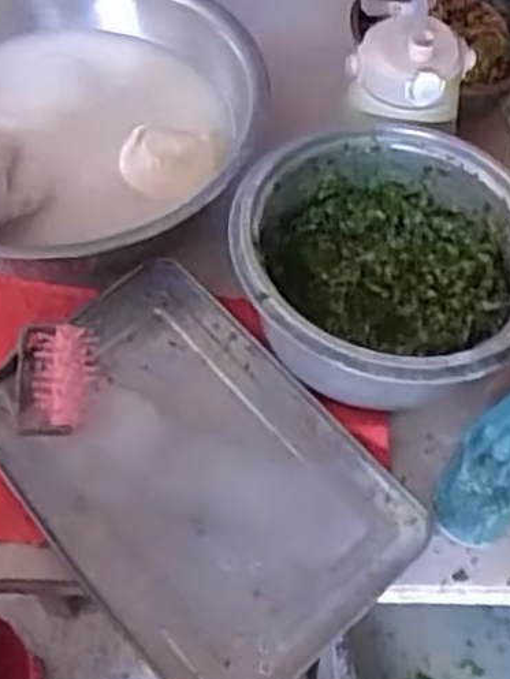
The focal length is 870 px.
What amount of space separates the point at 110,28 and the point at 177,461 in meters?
0.486

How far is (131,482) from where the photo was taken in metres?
0.698

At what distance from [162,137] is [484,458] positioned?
1.487 ft

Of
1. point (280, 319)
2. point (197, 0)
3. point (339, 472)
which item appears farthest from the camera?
point (197, 0)

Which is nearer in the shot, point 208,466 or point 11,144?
point 208,466

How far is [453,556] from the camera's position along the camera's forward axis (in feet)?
2.238

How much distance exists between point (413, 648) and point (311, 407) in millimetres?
334

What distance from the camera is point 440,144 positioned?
2.466 ft

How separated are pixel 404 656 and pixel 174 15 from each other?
696mm

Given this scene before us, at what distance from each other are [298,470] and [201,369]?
0.401 ft

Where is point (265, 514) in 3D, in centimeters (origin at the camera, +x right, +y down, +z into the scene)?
(0.8, 13.6, 69.0)

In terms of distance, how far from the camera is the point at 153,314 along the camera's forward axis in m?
0.772

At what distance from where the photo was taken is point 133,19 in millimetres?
900

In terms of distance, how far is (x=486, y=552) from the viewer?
69.3 cm

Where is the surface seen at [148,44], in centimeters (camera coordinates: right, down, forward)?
(-11.4, -31.6, 90.6)

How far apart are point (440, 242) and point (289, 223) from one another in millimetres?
136

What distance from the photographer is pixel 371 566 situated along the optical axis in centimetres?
67.1

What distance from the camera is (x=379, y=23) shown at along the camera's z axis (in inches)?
30.20

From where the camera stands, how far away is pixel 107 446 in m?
0.713

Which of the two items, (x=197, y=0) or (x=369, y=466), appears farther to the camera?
(x=197, y=0)

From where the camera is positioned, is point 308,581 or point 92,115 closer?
point 308,581

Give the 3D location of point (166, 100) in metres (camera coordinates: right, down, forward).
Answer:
(-0.091, -0.245, 0.871)

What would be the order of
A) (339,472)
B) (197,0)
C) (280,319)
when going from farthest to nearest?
(197,0)
(339,472)
(280,319)
